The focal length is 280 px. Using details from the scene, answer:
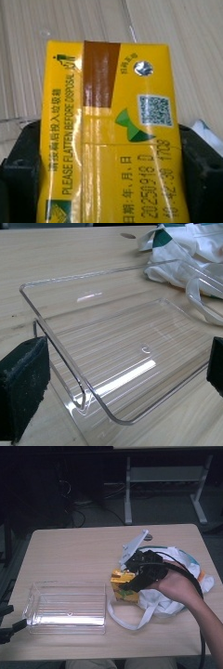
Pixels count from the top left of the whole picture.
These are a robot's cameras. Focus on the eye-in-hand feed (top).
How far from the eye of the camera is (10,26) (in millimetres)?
337

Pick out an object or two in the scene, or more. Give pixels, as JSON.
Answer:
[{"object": "yellow drink carton", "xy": [112, 145]}]

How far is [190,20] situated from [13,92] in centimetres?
25.1

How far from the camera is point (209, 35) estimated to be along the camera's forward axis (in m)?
0.391

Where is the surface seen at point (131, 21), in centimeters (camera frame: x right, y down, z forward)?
(2.5, -11.6, 37.4)

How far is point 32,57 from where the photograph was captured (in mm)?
329

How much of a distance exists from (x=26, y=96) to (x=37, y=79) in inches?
0.95

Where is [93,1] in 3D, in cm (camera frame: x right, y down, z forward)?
(-2.4, -14.3, 37.3)

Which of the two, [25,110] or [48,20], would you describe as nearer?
[25,110]

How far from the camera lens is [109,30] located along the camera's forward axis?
363 millimetres

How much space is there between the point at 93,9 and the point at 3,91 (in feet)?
0.522

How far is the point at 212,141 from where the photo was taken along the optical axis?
0.307 m

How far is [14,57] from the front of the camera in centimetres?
32.4

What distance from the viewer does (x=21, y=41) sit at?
0.333 m

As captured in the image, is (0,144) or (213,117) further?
(213,117)

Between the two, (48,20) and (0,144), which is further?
(48,20)

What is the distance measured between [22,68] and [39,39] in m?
0.044

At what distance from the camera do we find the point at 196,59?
375mm
